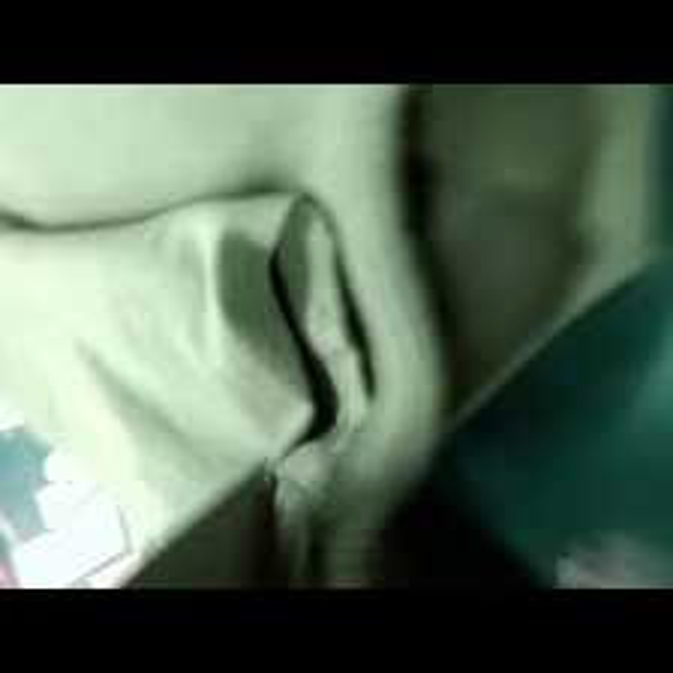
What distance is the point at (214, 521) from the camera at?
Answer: Depth: 5.0 in.
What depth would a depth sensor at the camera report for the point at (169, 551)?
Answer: I'd estimate 4.6 in.
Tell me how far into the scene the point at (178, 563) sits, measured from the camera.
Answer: Its depth is about 4.4 in.
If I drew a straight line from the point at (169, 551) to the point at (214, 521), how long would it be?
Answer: Just about 0.5 in.
